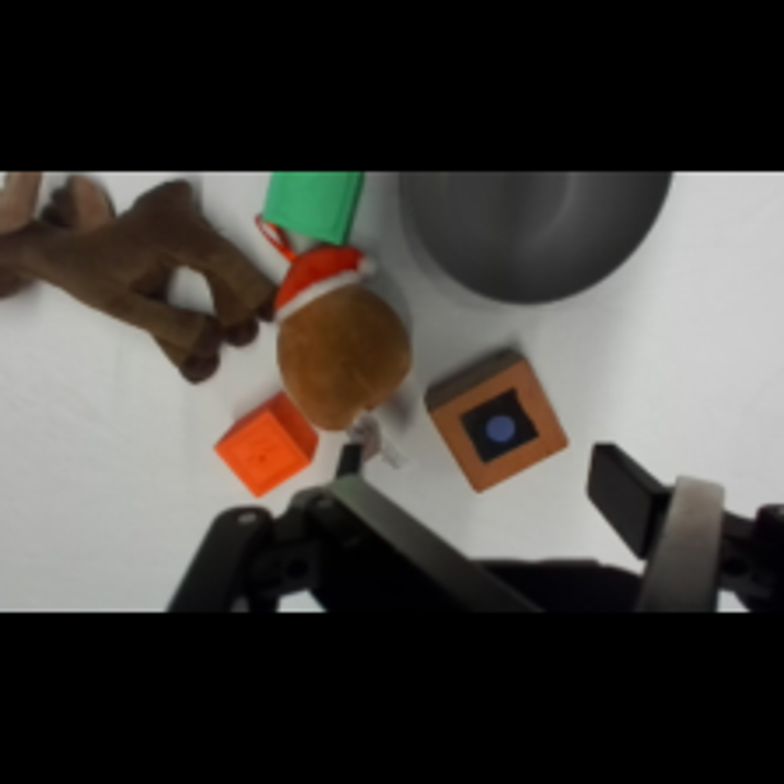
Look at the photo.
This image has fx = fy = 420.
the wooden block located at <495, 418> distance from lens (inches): 13.6
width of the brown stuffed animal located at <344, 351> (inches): 3.2
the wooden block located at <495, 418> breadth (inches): 3.4
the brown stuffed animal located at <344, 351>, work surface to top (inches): 3.2
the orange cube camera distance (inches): 13.3
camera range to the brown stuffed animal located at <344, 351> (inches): 11.3
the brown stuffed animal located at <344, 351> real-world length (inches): 4.9
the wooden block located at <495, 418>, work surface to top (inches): 1.6
